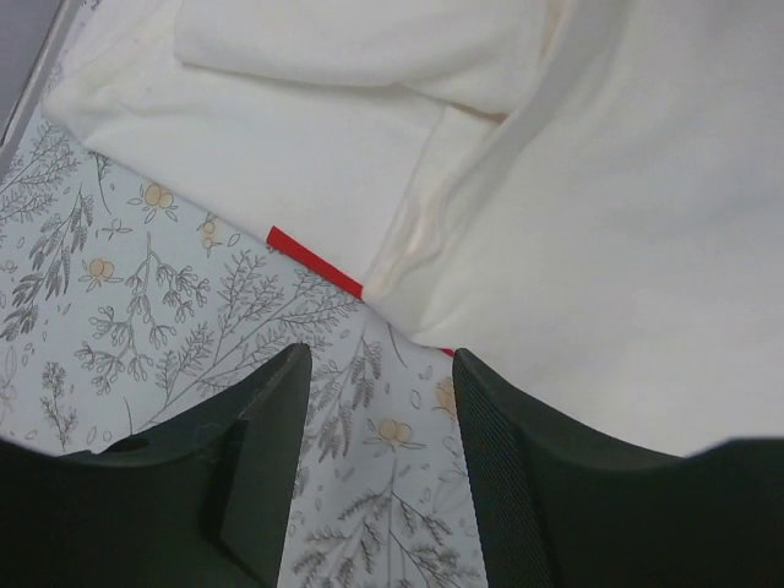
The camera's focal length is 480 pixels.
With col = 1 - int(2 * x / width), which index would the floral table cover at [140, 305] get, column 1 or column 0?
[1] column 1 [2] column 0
[1] column 1
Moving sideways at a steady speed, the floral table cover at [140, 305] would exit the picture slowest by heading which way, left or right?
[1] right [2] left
[1] right
